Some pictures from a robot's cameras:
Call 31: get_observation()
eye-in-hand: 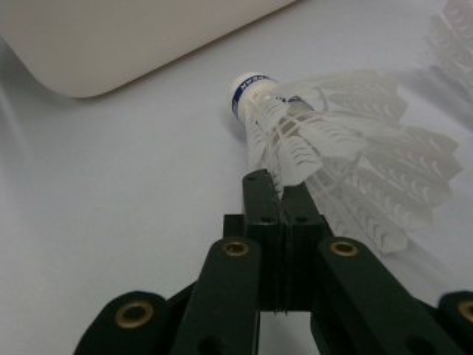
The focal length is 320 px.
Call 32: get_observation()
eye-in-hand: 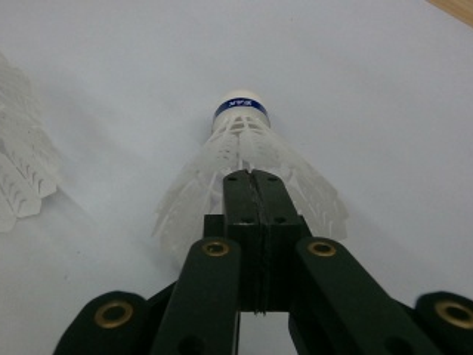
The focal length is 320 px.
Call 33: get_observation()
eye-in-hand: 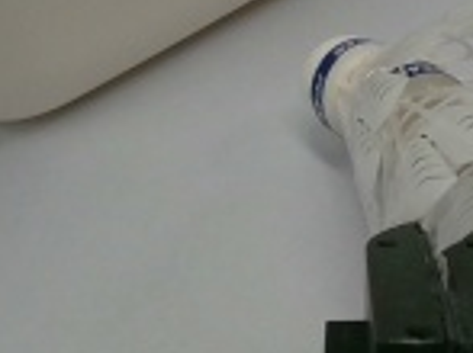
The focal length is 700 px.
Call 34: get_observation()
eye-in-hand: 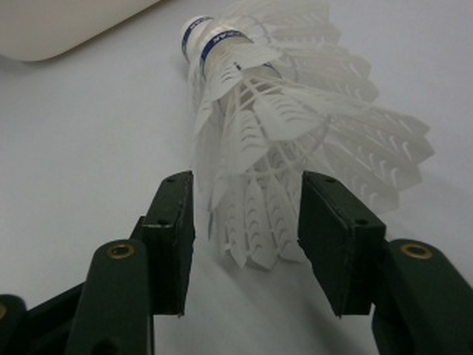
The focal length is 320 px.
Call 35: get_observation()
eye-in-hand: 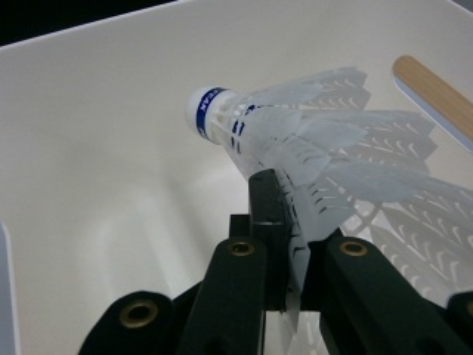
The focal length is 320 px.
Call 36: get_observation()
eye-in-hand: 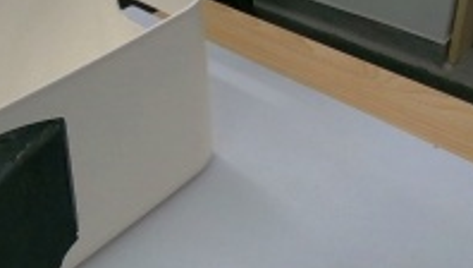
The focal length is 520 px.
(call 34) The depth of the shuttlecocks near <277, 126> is 9 cm.
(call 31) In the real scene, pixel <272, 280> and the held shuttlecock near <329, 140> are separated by 4 cm, point to point.
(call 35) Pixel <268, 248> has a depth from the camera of 8 cm.
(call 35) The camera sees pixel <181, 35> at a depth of 18 cm.
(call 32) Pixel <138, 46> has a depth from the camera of 18 cm.
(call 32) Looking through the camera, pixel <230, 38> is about 19 cm away.
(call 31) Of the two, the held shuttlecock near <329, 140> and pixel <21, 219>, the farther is pixel <21, 219>.
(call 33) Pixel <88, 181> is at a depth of 21 cm.
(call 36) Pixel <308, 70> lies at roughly 54 cm from the camera.
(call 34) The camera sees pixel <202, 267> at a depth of 11 cm.
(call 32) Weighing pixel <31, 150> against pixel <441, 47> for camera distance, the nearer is pixel <31, 150>.
